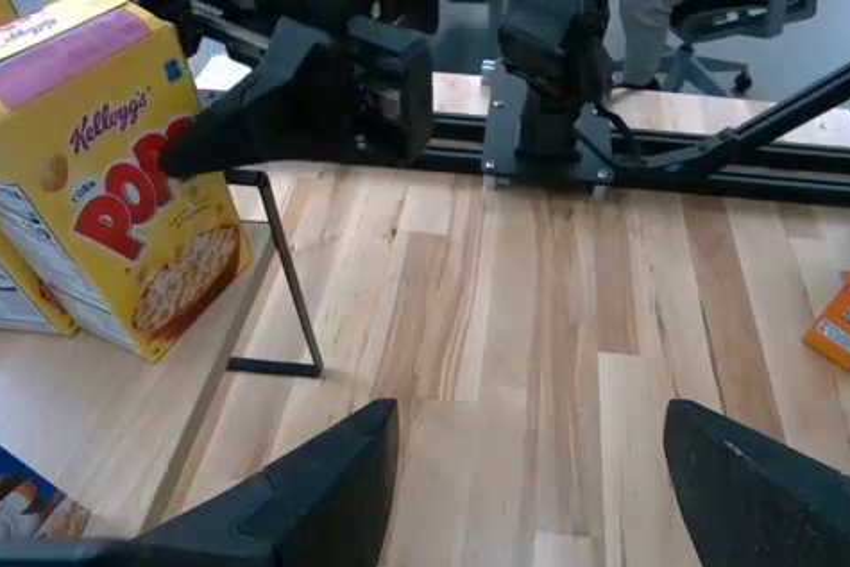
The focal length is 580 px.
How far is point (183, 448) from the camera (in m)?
0.24
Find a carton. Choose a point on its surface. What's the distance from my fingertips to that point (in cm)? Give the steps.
Where the fingertips would meet: at (540, 427), depth ≈ 11.0 cm
Carton: at (51, 104), depth ≈ 17.5 cm
Ahead = object depth − fingertip depth = 17.5 − 11.0 = 6.5 cm
Right of the fingertips ≈ -14.3 cm
Down from the fingertips ≈ -8.7 cm
Total distance = √(ahead² + right² + down²) = √(6.5² + (-14.3)² + (-8.7)²) = 18.0 cm
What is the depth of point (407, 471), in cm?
38.4
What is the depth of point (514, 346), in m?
0.45
